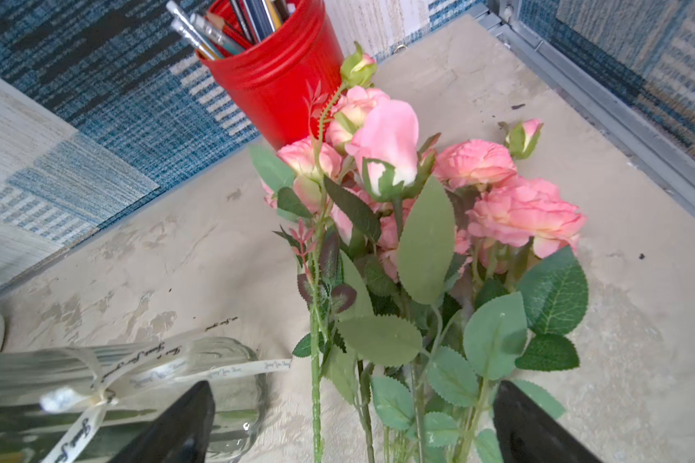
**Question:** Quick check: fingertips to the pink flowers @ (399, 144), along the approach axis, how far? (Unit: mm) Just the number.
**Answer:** 130

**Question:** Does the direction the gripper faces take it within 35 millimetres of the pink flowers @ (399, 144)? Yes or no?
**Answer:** No.

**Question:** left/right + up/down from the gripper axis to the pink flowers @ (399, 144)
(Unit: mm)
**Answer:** right by 22, up by 61

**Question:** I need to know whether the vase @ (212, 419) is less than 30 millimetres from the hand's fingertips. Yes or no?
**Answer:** No.

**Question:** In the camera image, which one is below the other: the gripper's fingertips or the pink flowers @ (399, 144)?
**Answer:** The gripper's fingertips.

